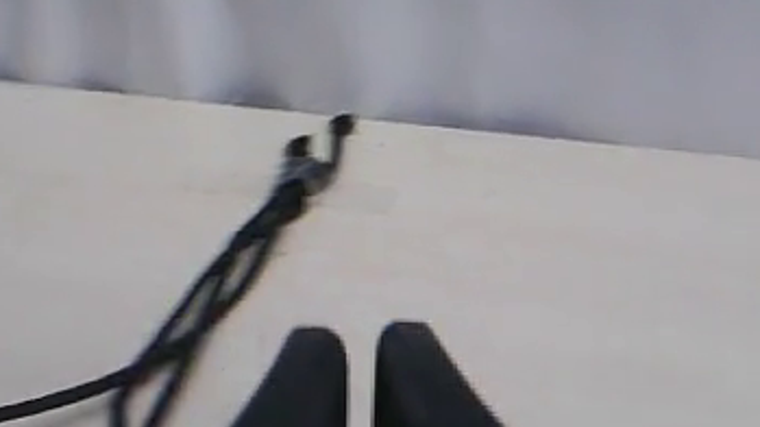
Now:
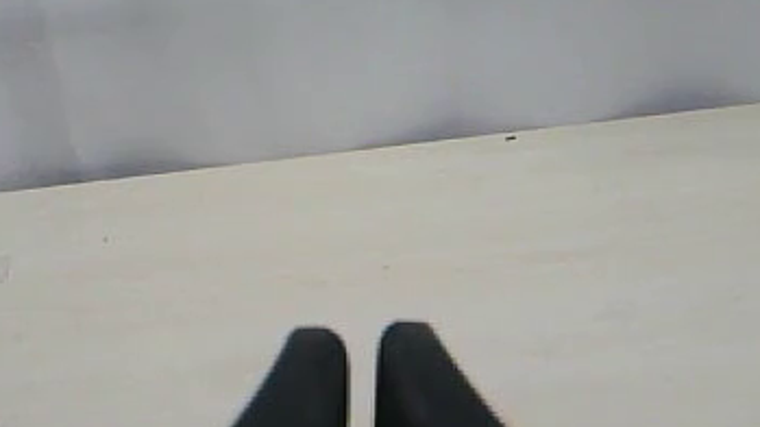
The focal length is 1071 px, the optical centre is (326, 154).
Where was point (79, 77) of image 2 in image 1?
[496, 26]
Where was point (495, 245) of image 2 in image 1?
out of view
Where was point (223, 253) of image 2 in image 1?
[609, 241]
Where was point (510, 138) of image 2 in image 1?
out of view
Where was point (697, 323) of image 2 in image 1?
out of view
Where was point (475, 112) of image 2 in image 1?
out of view
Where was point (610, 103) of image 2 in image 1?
out of view
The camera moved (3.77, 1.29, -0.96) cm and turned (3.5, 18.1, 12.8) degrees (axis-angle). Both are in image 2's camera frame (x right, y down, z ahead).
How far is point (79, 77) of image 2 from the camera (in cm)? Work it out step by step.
Match in image 1: (496, 26)
Lens distortion: small
Corrected for the turn = (496, 26) rotated by (-3.5, -18.1, -12.8) degrees = (132, 95)
Parallax in x = 132 - 79 = 53 px
Pixels from centre = 132 - 326 = -194 px
Depth = (focal length * move right - pixels from centre * move ahead) / parallax = (1071 * 3.77 - (-194) * (-0.96)) / 53 = (4037.67 - 186.24) / 53 = 3851.43 / 53 = 72.7 cm
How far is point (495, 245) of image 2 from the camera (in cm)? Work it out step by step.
Match in image 1: out of view, so can't triangulate
Estimated depth ~ 61.3 cm
